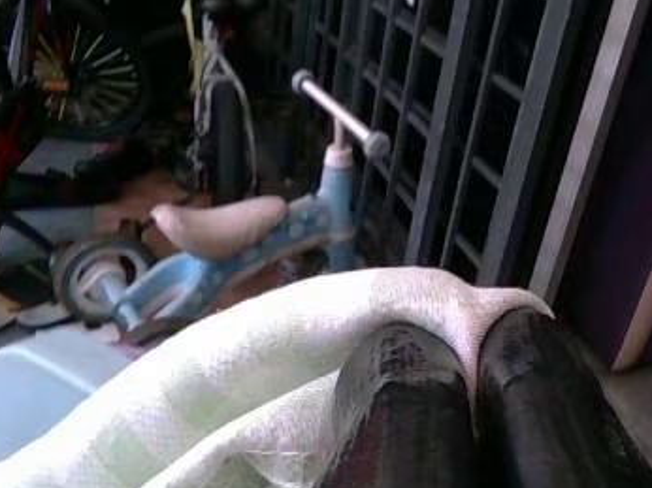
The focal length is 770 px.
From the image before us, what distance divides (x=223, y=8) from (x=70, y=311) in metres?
0.600

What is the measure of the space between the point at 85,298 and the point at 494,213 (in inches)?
26.51

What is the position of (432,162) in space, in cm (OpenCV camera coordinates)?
(16.1, -12.2, 114.9)

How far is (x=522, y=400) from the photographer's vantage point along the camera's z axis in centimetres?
7.0

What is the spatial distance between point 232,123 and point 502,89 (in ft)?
1.687

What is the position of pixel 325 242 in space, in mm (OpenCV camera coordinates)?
(0, -2, 1262)

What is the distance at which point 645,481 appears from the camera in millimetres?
61

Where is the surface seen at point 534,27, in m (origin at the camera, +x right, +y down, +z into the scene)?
(0.280, -0.291, 1.017)

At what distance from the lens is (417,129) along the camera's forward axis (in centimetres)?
124.4

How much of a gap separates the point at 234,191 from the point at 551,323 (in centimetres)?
126.8

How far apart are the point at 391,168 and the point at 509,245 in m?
0.339

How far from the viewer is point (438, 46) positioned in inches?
45.87

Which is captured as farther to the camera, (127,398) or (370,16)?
(370,16)

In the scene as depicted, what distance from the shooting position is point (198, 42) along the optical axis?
1.819 m

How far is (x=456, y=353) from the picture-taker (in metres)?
0.084

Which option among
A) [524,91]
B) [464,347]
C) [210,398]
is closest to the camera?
[464,347]

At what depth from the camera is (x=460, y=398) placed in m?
0.073

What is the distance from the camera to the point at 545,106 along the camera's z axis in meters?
0.950

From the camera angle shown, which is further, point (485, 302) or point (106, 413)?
point (106, 413)

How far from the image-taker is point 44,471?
0.121 m

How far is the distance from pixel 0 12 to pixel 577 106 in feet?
3.255

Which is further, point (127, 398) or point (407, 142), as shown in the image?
point (407, 142)

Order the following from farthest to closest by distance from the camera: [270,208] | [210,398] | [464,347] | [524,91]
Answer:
[270,208]
[524,91]
[210,398]
[464,347]
